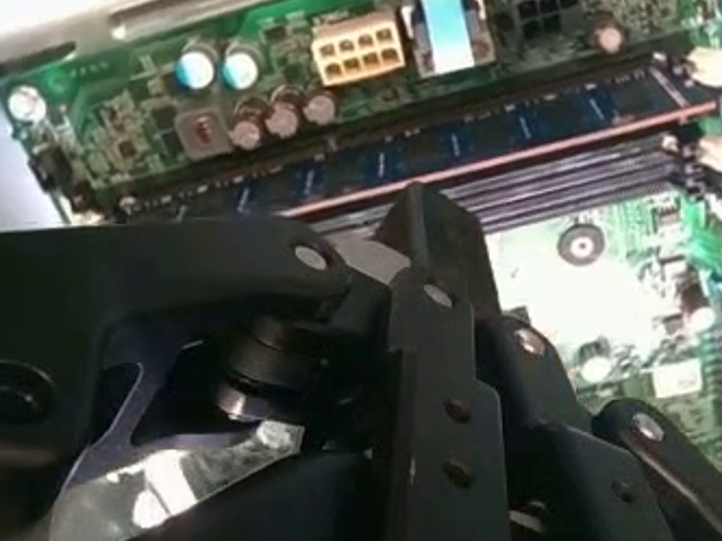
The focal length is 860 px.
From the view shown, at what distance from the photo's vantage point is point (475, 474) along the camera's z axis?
0.08 metres

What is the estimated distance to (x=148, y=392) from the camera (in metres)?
0.10

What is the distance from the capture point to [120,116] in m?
0.20

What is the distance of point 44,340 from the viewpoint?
0.257 ft

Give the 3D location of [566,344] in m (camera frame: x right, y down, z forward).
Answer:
(0.057, 0.020, 0.235)

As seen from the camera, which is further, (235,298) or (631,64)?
(631,64)

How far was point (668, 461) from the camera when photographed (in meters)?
0.11

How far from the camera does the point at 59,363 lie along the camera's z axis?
77 millimetres

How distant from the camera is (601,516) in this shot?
84 mm

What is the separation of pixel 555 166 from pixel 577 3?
0.133ft

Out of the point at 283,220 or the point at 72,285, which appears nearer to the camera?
the point at 72,285

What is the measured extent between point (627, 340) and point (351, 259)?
130 millimetres

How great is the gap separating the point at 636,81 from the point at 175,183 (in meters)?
0.11

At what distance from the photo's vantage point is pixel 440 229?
14.2 centimetres

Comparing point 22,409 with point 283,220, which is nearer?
point 22,409

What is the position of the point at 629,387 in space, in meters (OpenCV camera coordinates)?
(0.076, 0.033, 0.241)

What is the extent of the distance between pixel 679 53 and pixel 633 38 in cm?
1.1
